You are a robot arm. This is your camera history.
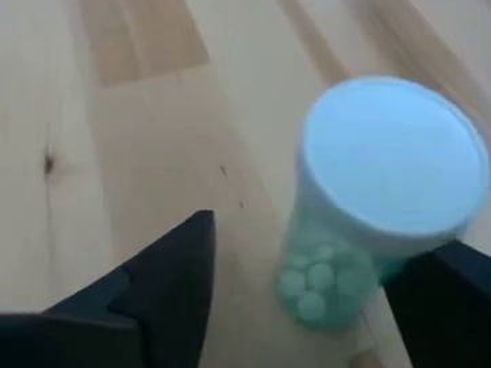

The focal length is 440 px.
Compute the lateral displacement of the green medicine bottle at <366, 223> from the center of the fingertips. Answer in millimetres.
4mm right
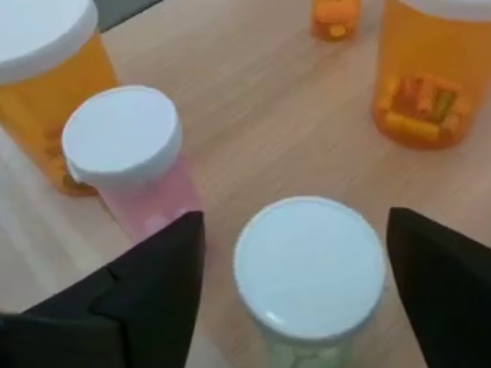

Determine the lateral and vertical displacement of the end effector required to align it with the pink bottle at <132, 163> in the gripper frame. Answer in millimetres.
36mm left, then 22mm up
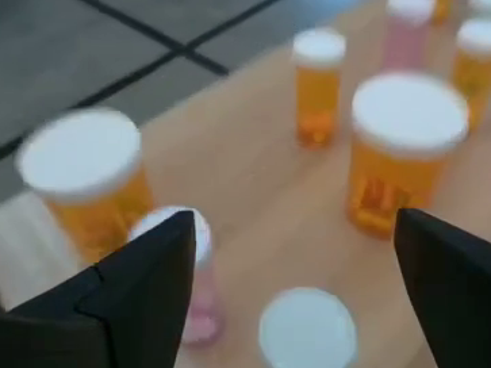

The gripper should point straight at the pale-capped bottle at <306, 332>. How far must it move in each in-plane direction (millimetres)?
4mm right, then 32mm down
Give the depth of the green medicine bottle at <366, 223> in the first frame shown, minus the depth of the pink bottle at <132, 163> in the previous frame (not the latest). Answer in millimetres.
-40mm
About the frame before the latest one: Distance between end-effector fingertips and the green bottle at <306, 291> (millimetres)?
38mm
